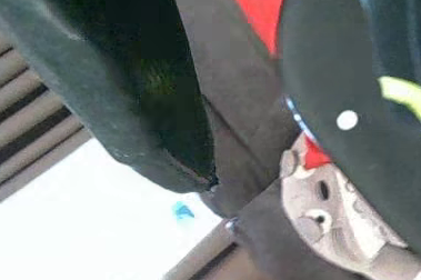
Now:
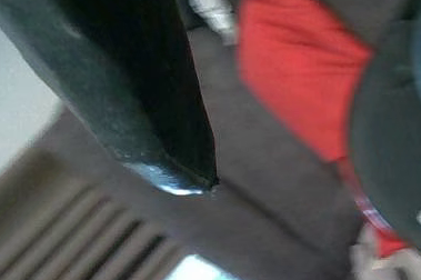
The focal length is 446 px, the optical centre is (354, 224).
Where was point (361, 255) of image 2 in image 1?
[289, 161]
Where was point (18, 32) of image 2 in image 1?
on the gripper
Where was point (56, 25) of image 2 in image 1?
on the gripper
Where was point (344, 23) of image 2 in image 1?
out of view
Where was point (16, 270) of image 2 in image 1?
out of view
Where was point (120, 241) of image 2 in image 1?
[35, 91]
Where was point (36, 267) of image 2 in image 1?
out of view
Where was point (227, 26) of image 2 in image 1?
out of view
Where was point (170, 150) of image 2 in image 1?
on the gripper
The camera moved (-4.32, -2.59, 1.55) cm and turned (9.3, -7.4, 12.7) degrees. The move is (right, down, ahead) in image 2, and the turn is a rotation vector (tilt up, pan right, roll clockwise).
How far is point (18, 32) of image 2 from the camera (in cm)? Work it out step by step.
In image 1: it moves with the camera, so can't triangulate
Depth by eye ≈ 5.7 cm
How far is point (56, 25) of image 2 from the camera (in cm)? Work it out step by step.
In image 1: it moves with the camera, so can't triangulate
Depth by eye ≈ 5.5 cm
